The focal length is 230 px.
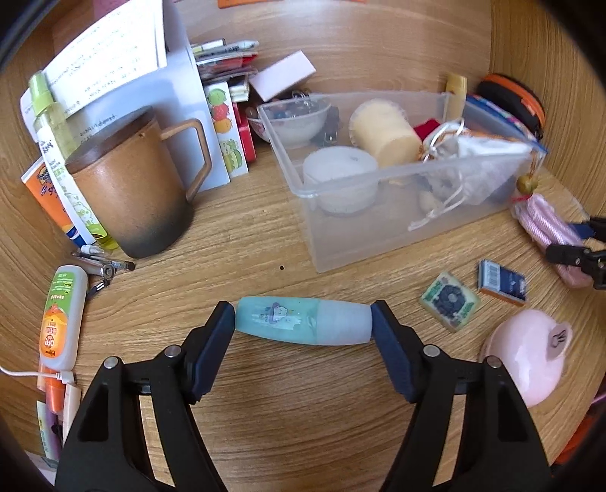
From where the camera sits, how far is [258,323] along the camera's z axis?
0.369 feet

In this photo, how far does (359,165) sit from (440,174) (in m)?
0.082

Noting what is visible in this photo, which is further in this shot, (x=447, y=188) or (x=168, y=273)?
(x=168, y=273)

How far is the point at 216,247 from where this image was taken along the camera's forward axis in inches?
7.11

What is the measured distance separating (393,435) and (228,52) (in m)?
0.329

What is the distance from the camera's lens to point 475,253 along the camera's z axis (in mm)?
152

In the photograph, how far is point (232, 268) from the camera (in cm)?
16.5

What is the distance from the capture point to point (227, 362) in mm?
120

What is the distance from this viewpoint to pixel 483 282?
127 millimetres

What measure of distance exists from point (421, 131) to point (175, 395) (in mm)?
317

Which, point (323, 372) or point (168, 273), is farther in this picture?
point (168, 273)

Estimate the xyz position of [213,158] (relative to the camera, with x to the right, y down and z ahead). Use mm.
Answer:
(-91, -89, 214)

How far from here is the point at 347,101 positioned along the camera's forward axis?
0.690ft

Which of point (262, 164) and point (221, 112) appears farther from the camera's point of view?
point (262, 164)

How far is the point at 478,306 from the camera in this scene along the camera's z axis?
123 millimetres

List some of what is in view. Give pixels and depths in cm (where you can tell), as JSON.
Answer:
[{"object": "teal bottle", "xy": [303, 321], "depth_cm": 10.9}, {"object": "clear bin", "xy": [379, 223]}]

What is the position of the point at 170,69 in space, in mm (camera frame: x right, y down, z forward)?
(-112, -148, 130)

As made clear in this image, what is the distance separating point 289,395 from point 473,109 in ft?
1.107
